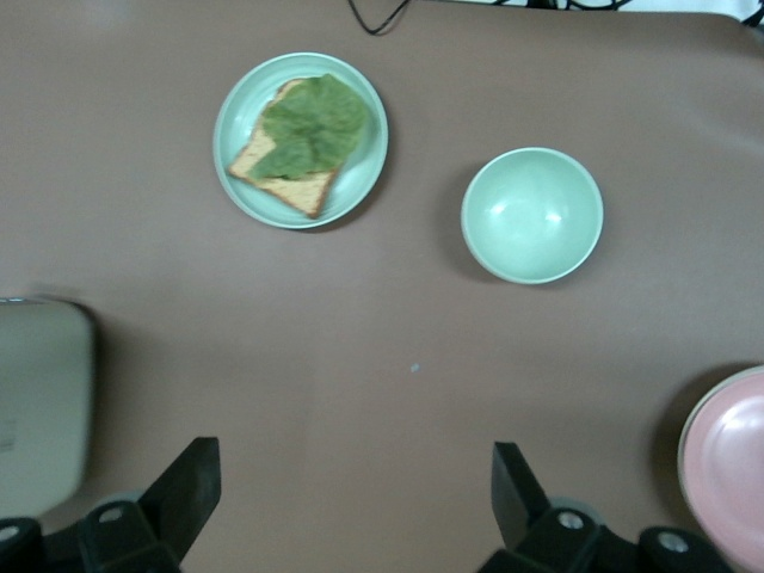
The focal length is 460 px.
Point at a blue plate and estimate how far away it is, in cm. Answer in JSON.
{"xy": [258, 86], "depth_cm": 53.4}
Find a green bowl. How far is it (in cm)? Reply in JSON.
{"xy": [531, 205], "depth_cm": 49.5}
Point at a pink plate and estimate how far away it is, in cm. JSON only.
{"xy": [722, 436], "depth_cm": 45.6}
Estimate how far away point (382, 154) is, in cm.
50.6
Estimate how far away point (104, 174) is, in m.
0.573
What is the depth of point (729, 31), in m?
0.483
